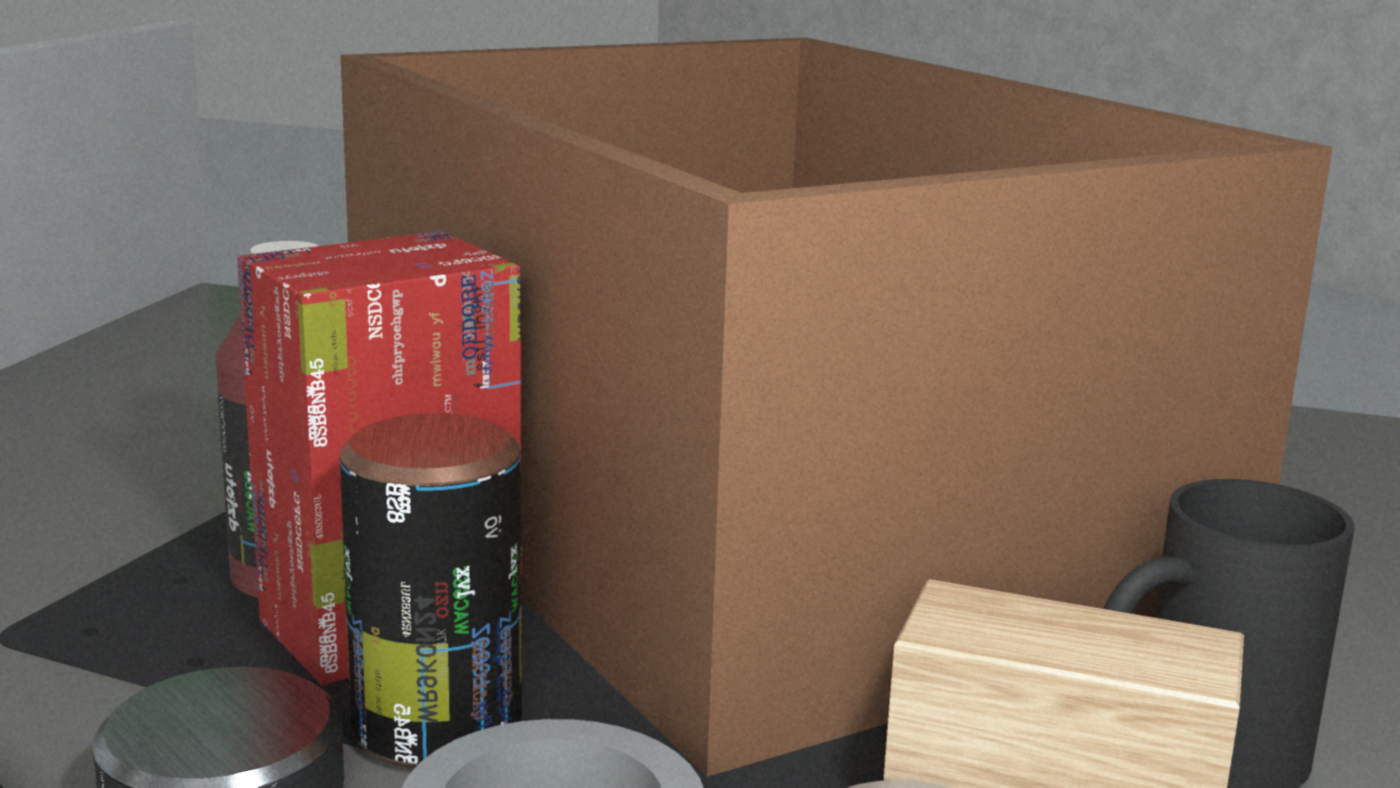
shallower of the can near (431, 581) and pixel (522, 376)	the can near (431, 581)
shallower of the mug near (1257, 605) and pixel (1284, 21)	the mug near (1257, 605)
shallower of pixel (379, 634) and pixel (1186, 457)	pixel (379, 634)
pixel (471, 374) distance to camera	664 millimeters
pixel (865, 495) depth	609 millimeters
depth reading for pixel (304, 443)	635 millimeters
